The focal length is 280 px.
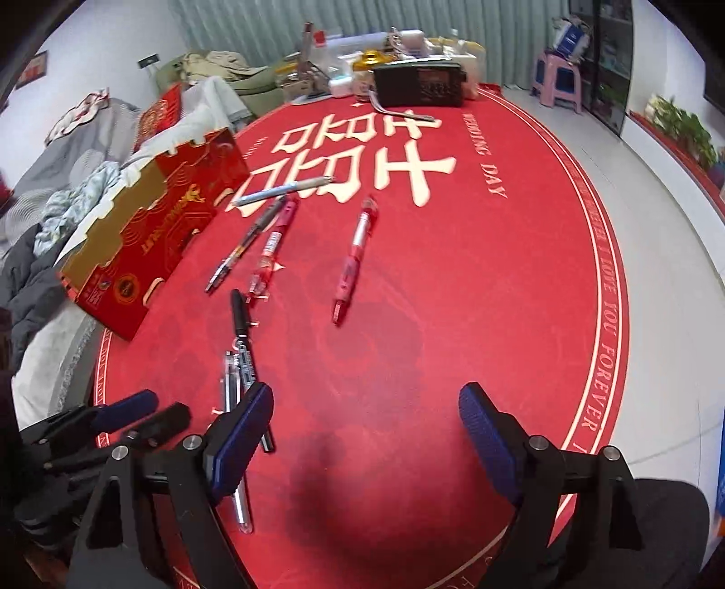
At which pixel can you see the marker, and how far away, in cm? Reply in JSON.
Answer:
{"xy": [243, 335], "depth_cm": 19.7}

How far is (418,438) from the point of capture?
0.146 m

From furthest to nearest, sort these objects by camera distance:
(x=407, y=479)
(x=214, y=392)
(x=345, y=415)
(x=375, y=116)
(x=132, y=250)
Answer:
(x=375, y=116)
(x=132, y=250)
(x=214, y=392)
(x=345, y=415)
(x=407, y=479)

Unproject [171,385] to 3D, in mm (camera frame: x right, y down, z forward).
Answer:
(-169, 67, 195)

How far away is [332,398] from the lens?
169 mm

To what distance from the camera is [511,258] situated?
198mm

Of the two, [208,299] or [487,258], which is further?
[208,299]

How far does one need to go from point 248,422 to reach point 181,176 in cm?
31.0

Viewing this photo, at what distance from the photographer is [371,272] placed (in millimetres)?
215

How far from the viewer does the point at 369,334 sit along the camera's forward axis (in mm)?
188

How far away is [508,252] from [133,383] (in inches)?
14.70

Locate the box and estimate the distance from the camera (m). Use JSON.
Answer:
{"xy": [149, 226], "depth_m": 0.230}

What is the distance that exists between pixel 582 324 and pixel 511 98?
234.5cm

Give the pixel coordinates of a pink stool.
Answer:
[560,84]

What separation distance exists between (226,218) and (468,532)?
38.7 centimetres

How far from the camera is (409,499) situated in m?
0.128

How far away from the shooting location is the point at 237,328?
0.662ft

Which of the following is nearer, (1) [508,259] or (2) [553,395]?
(2) [553,395]

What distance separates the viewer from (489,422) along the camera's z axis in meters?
0.084

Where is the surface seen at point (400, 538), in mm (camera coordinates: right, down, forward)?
(20, 128, 116)
